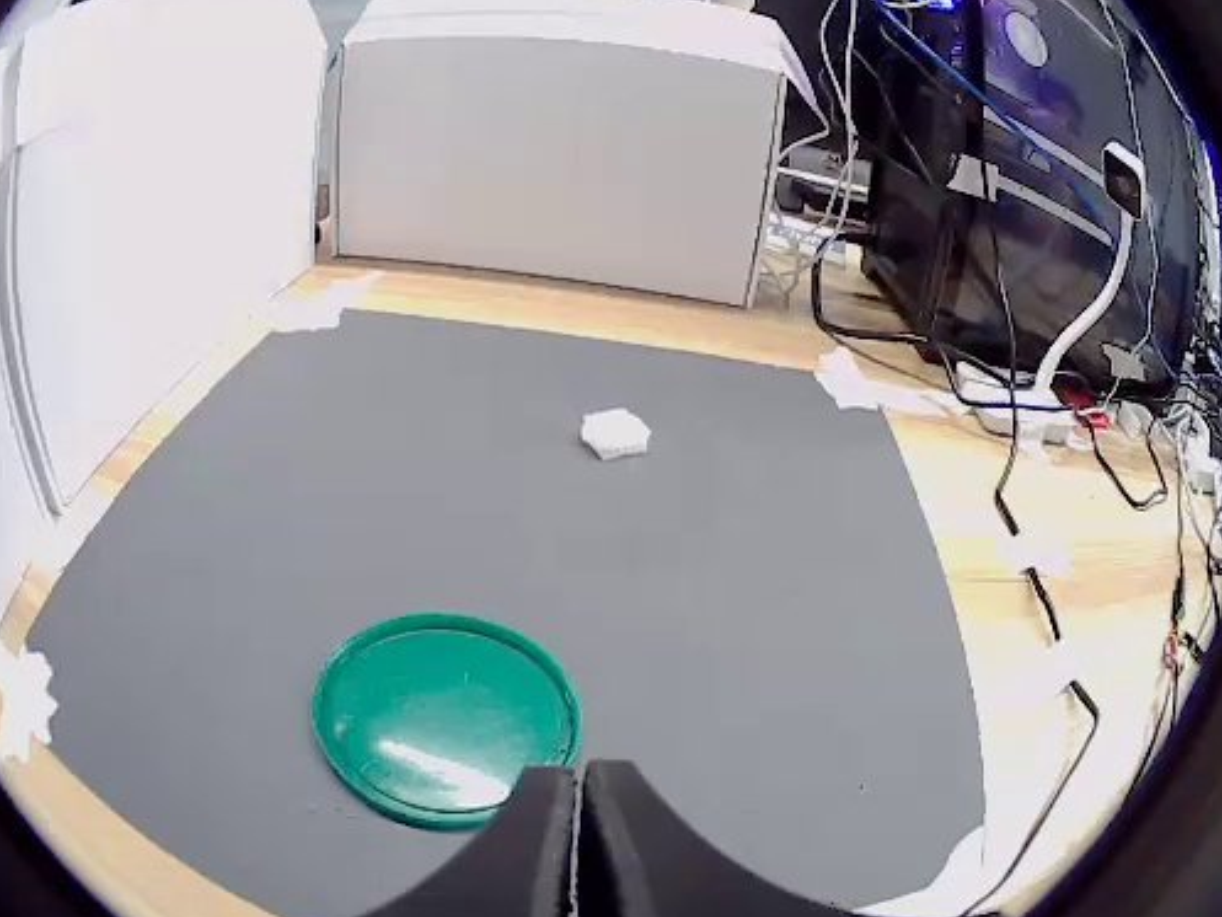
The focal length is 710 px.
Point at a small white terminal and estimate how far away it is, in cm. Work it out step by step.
Location: (615, 436)
Endpoints: (582, 439), (650, 428)
Apparent size = sqrt((650 - 582)^2 + (439 - 428)^2) = 69 px
Physical size: about 3.4 cm
Distance from the camera = focal length * physical size / apparent size = 710 * 3.4 / 69 = 35.0 cm
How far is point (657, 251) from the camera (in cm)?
50.8
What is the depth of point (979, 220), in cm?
41.9
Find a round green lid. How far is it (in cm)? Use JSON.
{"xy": [446, 721], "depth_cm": 19.5}
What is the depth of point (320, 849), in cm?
14.2
